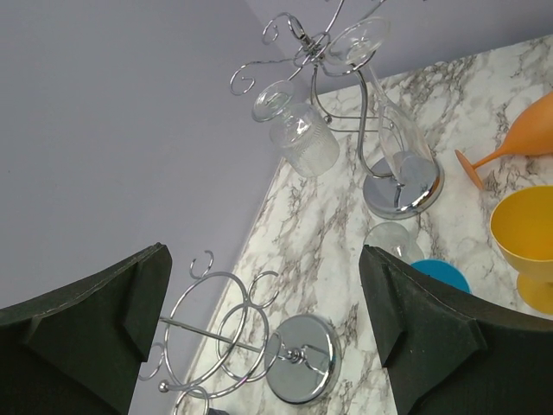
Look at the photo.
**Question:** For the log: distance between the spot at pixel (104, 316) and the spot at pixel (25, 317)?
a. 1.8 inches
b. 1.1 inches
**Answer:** b

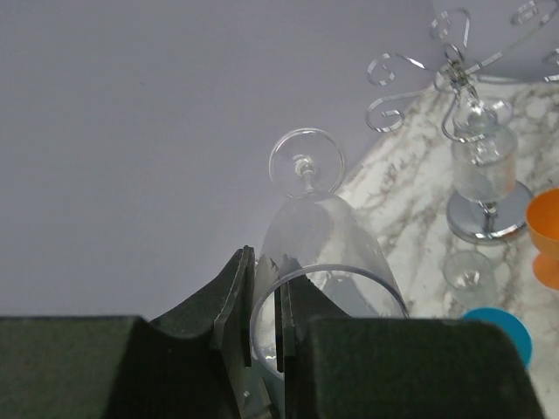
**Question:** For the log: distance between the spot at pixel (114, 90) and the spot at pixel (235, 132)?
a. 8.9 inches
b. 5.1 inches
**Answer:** a

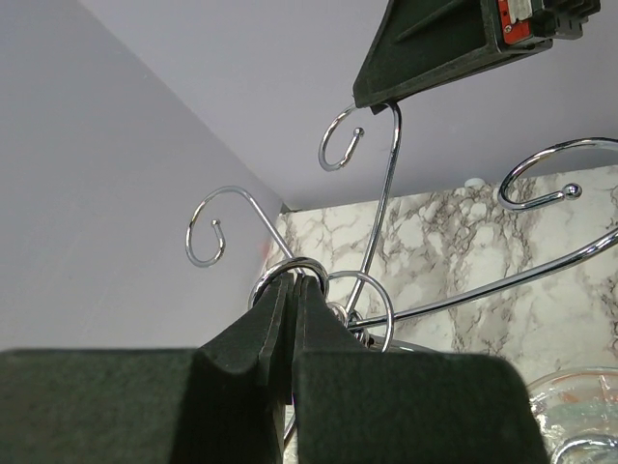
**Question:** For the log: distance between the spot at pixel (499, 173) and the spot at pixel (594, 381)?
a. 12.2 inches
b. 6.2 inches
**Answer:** a

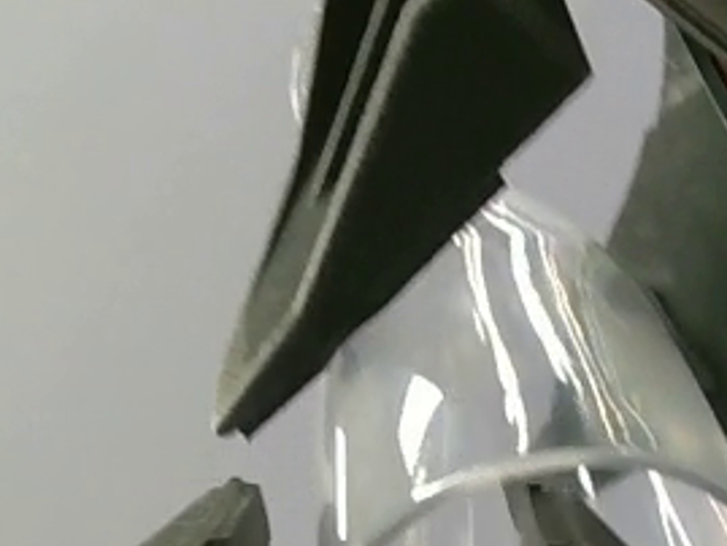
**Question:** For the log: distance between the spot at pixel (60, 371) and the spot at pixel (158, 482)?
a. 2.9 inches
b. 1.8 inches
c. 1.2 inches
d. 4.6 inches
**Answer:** d

